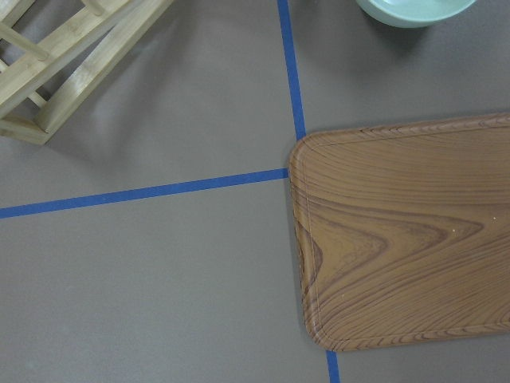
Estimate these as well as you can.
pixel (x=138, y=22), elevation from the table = 2cm
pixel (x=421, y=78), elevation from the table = 0cm
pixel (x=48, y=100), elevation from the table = 2cm
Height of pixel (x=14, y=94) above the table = 9cm
